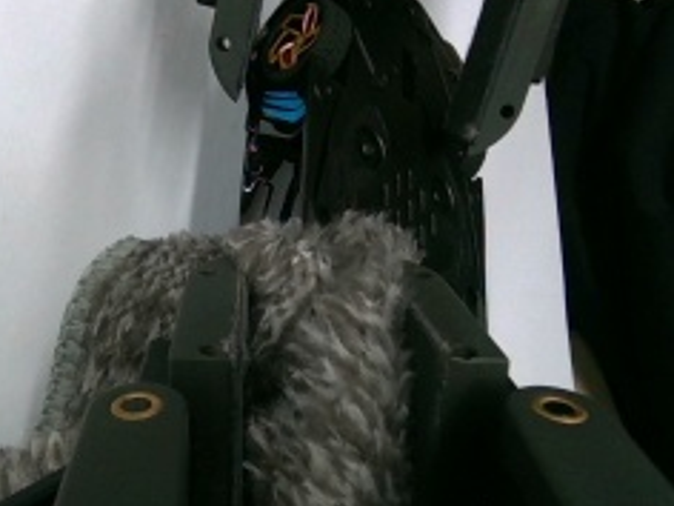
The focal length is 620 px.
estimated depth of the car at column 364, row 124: 13 cm
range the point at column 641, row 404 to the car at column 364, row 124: 21 cm
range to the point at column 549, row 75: 34 cm
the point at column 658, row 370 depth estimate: 26 cm
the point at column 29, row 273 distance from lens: 15 cm
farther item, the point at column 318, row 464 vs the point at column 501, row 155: the point at column 501, row 155
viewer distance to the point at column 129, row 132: 17 cm
